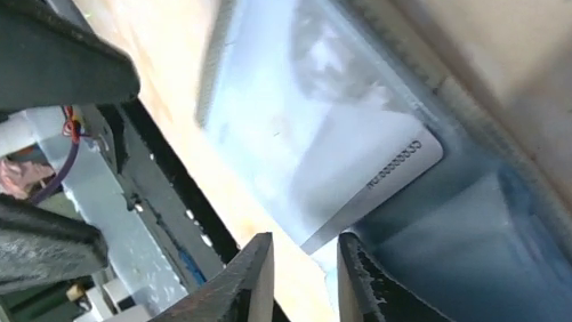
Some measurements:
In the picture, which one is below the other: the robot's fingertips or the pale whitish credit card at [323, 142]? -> The robot's fingertips appear below the pale whitish credit card at [323, 142] in the picture.
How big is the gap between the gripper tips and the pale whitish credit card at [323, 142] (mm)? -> Distance is 37 millimeters.
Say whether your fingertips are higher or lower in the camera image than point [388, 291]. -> The fingertips are higher in the camera image.
